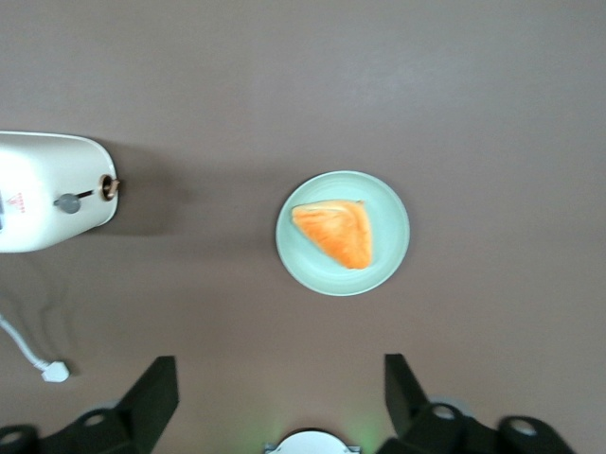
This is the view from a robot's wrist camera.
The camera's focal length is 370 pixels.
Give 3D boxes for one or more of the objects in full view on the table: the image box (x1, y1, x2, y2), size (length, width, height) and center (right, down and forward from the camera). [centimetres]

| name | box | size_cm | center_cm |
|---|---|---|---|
| light green plate | [276, 171, 410, 296] | [20.0, 19.4, 1.7] | [6.1, 1.2, 56.8] |

